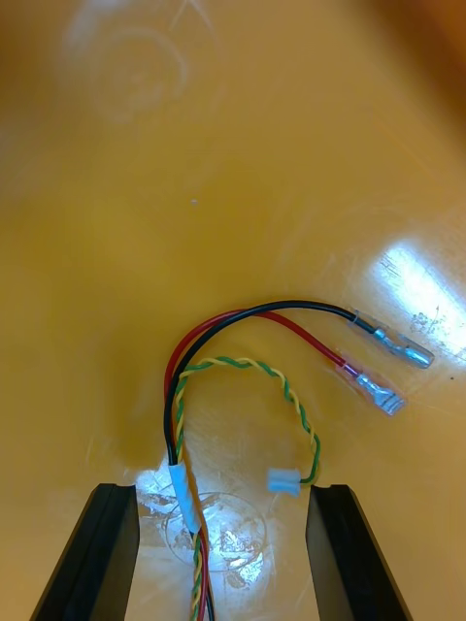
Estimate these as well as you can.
From the viewpoint, the surface at (24,368) is farther than the surface at (372,81) by approximately 20 mm.
The surface at (271,194) sits 91 mm from the camera.
Seen from the camera, the surface at (276,119) lies at a depth of 86 mm.
The real-world distance between the surface at (27,324) and the surface at (24,368) is approximately 13 mm.
Between the surface at (276,119) and the surface at (416,187), the distance is 37 mm.
